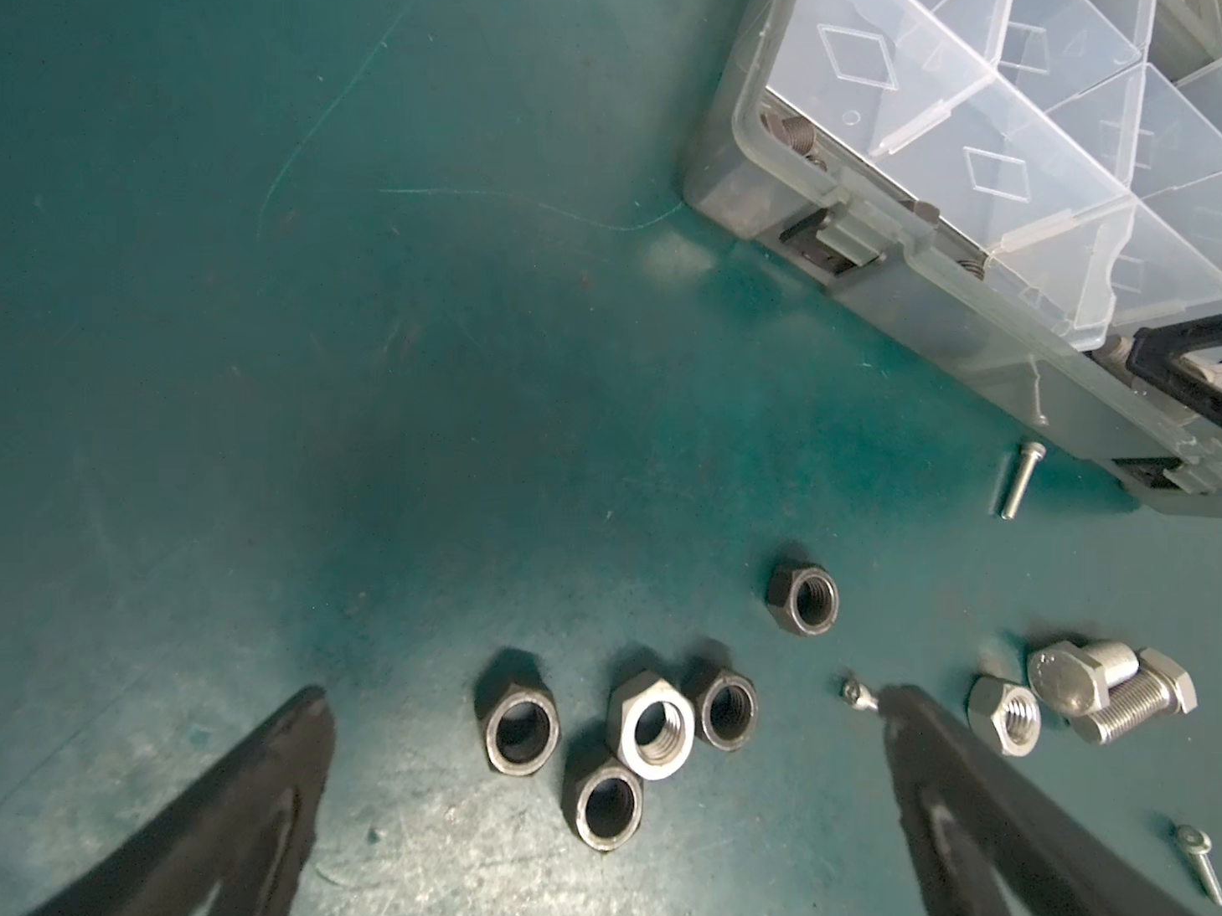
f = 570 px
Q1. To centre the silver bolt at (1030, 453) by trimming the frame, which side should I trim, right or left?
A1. left

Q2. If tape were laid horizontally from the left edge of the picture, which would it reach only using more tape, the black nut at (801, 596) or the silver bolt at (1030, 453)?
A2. the silver bolt

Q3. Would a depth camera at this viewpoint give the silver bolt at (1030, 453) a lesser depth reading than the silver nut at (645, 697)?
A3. no

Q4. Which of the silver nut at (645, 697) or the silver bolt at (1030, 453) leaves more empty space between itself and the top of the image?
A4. the silver nut

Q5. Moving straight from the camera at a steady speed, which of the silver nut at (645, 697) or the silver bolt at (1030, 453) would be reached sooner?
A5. the silver nut

